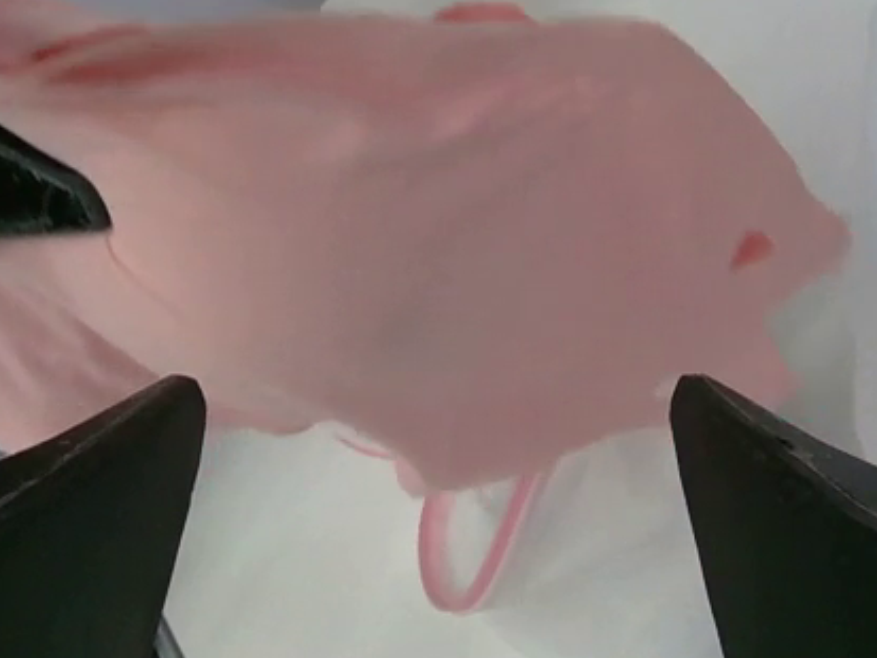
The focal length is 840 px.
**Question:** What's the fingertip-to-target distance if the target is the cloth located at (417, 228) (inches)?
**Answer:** Distance from the fingertips to the cloth located at (417, 228): 2.2 inches.

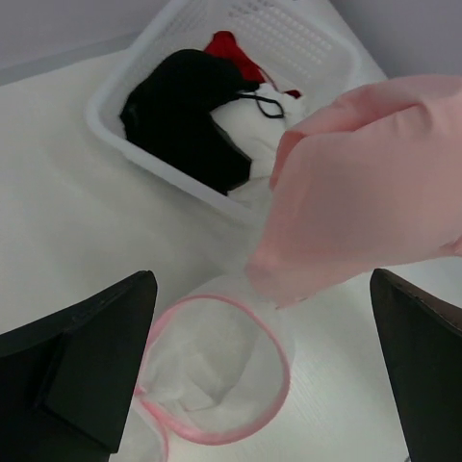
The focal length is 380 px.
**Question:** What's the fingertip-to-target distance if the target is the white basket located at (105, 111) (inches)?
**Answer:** Distance from the fingertips to the white basket located at (105, 111): 13.7 inches.

